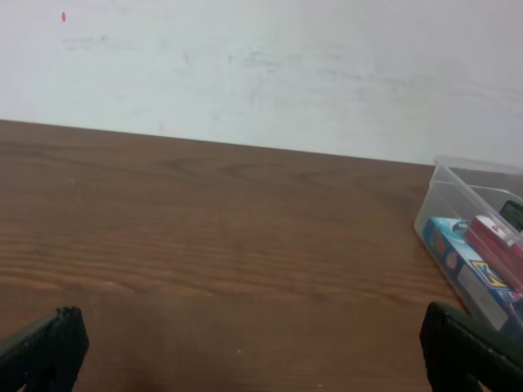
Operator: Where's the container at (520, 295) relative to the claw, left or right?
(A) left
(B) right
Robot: (B) right
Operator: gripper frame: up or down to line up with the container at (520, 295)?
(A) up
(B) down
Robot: (B) down
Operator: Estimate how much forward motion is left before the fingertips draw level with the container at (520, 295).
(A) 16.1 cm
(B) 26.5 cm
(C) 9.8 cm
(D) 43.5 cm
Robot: (A) 16.1 cm
